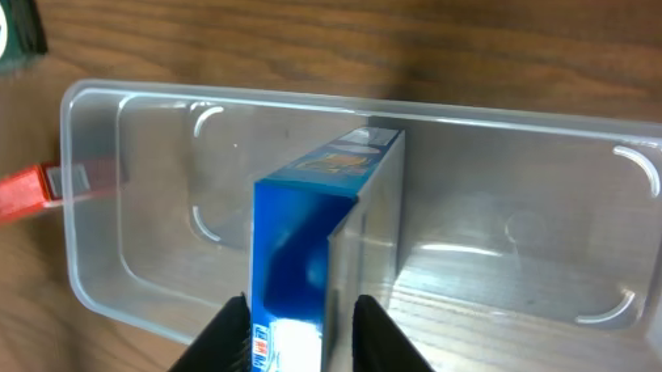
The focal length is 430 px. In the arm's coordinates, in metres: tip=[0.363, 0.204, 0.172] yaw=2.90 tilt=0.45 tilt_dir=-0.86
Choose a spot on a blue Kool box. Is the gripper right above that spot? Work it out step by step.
Blue Kool box: pixel (315, 287)
Where the gripper would land: (300, 329)
Error right in the image: about 0.003 m
Error up in the image: about 0.011 m
Image right, in the arm's axes = (cos(yaw), sin(yaw)) = (cos(2.90), sin(2.90)) = (-0.971, 0.239)
Image up, in the arm's axes = (-sin(yaw), cos(yaw)) = (-0.239, -0.971)
Move = error right * image right + error up * image up = 0.003 * (-0.971, 0.239) + 0.011 * (-0.239, -0.971) = (-0.006, -0.010) m
New position = tip + move = (0.363, 0.204) + (-0.006, -0.010) = (0.357, 0.194) m
Length of the move = sqrt((-0.006)^2 + (-0.010)^2) = 0.012 m
Lined up (within 0.02 m)? 0.012 < 0.02, so yes
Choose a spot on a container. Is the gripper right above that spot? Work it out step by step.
Container: pixel (555, 305)
Where the gripper would land: (300, 329)
Error right in the image: about 0.085 m
Error up in the image: about -0.065 m, ignoring height (the point only appears above the landing spot because of the viewpoint)
Image right, in the arm's axes = (cos(yaw), sin(yaw)) = (cos(2.90), sin(2.90)) = (-0.971, 0.239)
Image up, in the arm's axes = (-sin(yaw), cos(yaw)) = (-0.239, -0.971)
Move = error right * image right + error up * image up = 0.085 * (-0.971, 0.239) + (-0.065) * (-0.239, -0.971) = (-0.067, 0.083) m
New position = tip + move = (0.363, 0.204) + (-0.067, 0.083) = (0.296, 0.287) m
Length of the move = sqrt((-0.067)^2 + 0.083^2) = 0.107 m
Lined up (within 0.02 m)? 0.107 >= 0.02, so no
